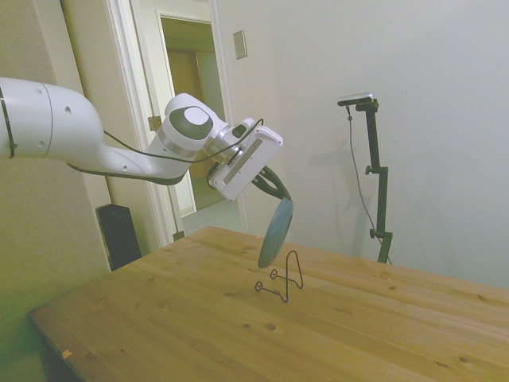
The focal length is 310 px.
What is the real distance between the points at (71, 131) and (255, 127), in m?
0.363
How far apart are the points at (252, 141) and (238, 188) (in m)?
0.119
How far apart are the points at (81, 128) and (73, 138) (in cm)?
1.9
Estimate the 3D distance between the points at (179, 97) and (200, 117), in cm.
9.2
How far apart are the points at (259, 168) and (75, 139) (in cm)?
38.5
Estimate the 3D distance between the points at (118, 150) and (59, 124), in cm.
18.1
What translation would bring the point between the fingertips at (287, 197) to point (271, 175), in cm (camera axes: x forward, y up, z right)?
-2.3, 5.3, -4.0
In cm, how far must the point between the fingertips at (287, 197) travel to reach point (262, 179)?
7.5
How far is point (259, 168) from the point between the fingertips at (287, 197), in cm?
10.1
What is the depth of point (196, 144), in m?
0.631
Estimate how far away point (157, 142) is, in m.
0.643
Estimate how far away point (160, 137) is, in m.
0.633
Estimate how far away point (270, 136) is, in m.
0.694
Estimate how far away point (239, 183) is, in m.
0.748
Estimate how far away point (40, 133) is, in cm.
42.6
